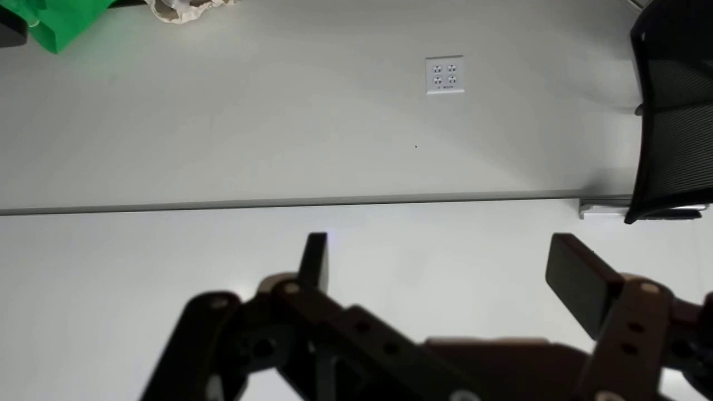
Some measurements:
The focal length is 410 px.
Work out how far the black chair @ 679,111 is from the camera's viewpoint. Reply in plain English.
It's 109.6 cm away.
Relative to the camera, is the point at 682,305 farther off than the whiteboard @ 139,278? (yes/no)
no
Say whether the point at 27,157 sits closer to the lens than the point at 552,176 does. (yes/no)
no
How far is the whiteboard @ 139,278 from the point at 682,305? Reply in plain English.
About 149.0 cm, straight-line.
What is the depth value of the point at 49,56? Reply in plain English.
149.0 cm from the camera.
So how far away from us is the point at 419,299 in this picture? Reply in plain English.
Its depth is about 119.1 cm.
